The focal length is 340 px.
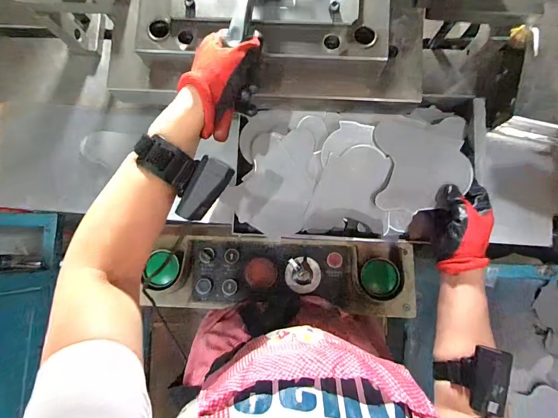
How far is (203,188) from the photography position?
0.352m

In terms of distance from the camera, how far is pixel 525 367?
1.006 metres

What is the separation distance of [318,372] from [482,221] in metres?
0.326

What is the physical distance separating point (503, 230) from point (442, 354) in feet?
0.962

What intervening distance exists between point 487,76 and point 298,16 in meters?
0.416

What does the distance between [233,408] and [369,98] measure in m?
0.414

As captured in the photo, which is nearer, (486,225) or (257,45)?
(257,45)

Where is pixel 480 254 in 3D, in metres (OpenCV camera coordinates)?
(0.261, 0.059, 0.446)

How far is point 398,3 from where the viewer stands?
1.563 ft

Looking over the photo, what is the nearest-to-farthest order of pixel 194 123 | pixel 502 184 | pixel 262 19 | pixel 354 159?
1. pixel 194 123
2. pixel 262 19
3. pixel 354 159
4. pixel 502 184

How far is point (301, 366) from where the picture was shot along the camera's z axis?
0.948 ft

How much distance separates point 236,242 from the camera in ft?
2.264

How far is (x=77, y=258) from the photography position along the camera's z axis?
31.2 cm

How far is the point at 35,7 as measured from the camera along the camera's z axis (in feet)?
1.818

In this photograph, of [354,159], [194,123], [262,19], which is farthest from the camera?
[354,159]

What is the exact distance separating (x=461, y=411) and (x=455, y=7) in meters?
0.546

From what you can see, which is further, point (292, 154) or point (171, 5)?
point (292, 154)

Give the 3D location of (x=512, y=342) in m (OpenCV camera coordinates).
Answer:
(0.682, 0.389, 1.004)

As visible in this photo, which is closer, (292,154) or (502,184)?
(292,154)

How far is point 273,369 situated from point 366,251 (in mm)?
427

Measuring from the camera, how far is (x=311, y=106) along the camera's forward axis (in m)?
0.520

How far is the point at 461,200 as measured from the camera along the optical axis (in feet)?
1.559

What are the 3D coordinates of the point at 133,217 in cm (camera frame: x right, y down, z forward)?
(-14.1, 0.9, 33.5)
